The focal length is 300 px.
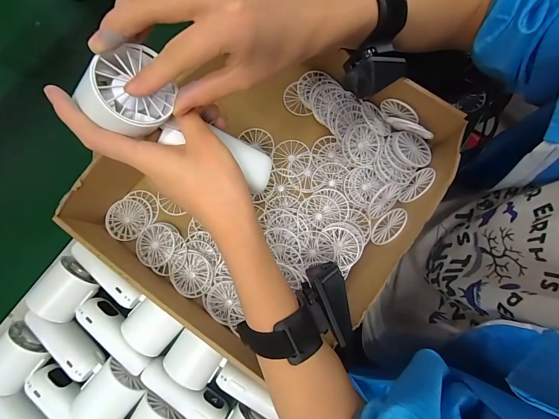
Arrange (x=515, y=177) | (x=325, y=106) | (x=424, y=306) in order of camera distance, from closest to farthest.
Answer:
(x=515, y=177) < (x=424, y=306) < (x=325, y=106)

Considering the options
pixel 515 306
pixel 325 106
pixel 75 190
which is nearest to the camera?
pixel 515 306

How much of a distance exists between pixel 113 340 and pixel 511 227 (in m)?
0.397

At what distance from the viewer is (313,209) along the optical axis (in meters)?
0.358

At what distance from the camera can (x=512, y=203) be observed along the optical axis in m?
0.253

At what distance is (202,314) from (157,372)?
0.072 metres

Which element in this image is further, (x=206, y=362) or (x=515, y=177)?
(x=206, y=362)

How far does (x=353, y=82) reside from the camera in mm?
270

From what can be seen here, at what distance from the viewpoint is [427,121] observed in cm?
35.2

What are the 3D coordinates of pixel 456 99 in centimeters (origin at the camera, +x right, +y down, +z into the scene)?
(24.0, -15.0, 40.4)

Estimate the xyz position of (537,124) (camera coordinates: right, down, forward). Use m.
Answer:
(0.268, -0.089, 0.310)

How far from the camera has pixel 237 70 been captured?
199 mm

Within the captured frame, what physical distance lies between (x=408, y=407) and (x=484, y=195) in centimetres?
24.1

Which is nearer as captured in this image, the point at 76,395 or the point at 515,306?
the point at 515,306

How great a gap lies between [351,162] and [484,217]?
0.503 feet

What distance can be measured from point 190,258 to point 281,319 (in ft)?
0.546

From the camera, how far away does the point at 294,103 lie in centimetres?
40.4

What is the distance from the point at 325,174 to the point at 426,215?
0.415 ft

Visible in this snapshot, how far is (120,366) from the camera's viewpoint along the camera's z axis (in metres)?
0.320

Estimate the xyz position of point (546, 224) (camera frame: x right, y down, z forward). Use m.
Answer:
(0.190, 0.011, 0.212)

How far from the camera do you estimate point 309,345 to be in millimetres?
234

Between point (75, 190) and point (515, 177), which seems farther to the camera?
point (75, 190)

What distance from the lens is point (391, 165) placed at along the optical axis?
366 millimetres
